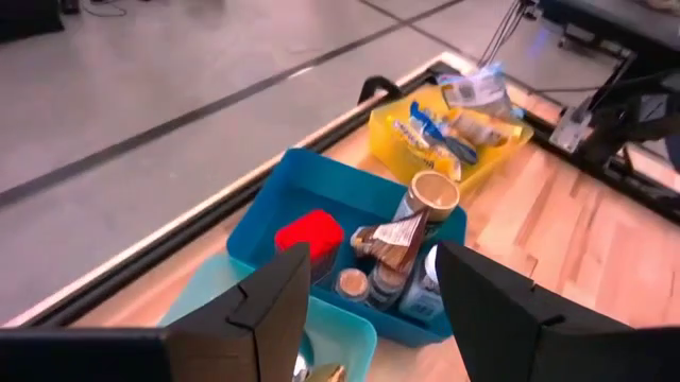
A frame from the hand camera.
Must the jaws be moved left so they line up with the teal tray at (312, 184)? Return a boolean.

True

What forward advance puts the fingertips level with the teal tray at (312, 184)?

~37.8 cm.

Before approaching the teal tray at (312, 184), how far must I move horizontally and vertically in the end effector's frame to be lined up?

Left: 5.5 cm, down: 10.2 cm.

